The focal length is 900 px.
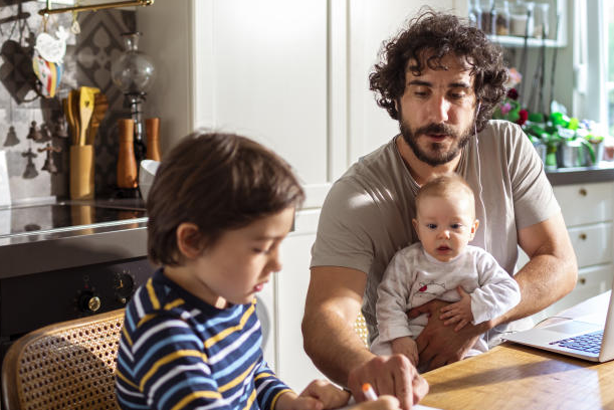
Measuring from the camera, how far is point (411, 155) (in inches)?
78.9

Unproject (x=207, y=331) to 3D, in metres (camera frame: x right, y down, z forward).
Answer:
(-0.12, 0.16, 1.14)

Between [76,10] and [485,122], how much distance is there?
1411 mm

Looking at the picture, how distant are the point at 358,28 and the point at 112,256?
1440 millimetres

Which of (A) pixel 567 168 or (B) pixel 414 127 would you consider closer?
(B) pixel 414 127

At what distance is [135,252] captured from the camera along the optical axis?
2.29m

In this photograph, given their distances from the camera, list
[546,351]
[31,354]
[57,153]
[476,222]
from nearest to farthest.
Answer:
[31,354]
[546,351]
[476,222]
[57,153]

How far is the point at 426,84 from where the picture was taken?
6.44ft

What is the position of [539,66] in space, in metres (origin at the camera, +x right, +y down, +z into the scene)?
(1.23, -0.73, 4.72)

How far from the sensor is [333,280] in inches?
70.8

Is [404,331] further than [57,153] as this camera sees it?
No

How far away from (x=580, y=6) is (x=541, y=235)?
3027 mm

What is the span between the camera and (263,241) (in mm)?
1114

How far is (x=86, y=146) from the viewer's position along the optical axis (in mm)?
2925

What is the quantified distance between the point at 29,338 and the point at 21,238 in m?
0.86

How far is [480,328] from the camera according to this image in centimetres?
177

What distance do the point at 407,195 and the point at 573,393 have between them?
2.38 ft

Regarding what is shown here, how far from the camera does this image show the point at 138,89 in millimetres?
2919

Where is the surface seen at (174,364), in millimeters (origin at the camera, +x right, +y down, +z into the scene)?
(-153, 184, 1055)

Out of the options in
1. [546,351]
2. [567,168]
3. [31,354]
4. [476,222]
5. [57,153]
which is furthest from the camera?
[567,168]

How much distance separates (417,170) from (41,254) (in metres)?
0.87

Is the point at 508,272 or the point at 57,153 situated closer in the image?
the point at 508,272

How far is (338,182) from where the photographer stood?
77.5 inches
